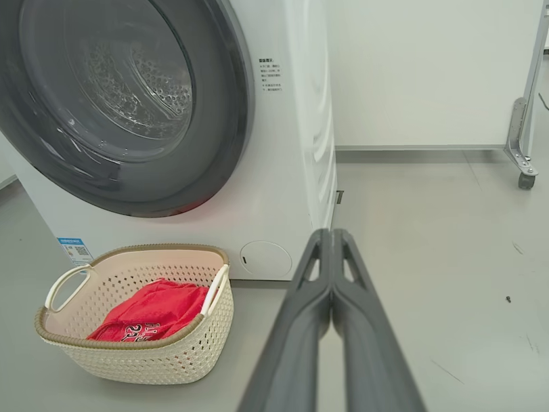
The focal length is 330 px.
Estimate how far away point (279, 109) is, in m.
0.494
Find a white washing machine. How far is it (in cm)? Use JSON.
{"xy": [298, 133], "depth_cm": 51.4}
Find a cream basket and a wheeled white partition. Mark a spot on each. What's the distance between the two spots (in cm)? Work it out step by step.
Cream basket: at (155, 365), depth ≈ 50.3 cm
Wheeled white partition: at (520, 101), depth ≈ 96.6 cm
Difference across the image ≈ 103.2 cm
Depth difference = 96.6 - 50.3 = 46.3 cm
Straight-line distance = √(difference across the image² + depth difference²) = √(103.2² + 46.3²) = 113.1 cm
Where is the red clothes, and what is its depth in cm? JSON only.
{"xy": [151, 310], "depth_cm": 56.0}
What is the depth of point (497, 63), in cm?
91.6
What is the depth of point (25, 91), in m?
0.479
